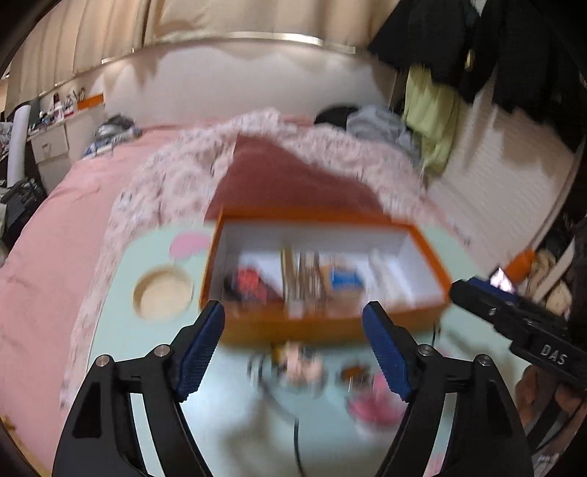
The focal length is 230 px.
What distance separates the spot at pixel (389, 259) from the camera? In centimeters, please. Leave out the unit.

30.0

What's the z-distance of the spot at pixel (296, 386) from the camera? In centimeters, please. Leave out the unit.

16.9

Find the real distance, not the image one, between the spot at pixel (296, 386) and the spot at pixel (423, 360). In centimeters, please. Leave out the unit.

14.1

Given 60 centimeters, is the spot at pixel (388, 159) nearer the camera than that? (yes/no)

no

Any idea how far the spot at pixel (389, 259) is from the spot at pixel (144, 328)? In centimeters, please. Leave out the unit.

31.9

Distance, the spot at pixel (388, 159) to the spot at pixel (241, 365)? In centimeters, please. Leave out the unit.

95.6

